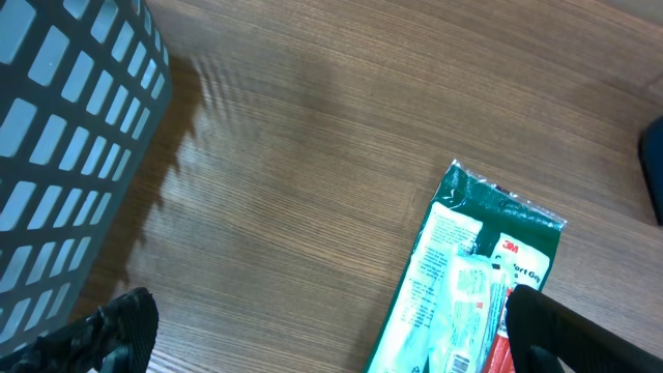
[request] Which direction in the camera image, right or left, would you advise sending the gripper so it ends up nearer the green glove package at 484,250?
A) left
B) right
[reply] B
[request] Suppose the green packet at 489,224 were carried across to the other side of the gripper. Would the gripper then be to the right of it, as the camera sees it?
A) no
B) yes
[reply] B
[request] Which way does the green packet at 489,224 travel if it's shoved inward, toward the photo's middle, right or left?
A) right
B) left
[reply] B
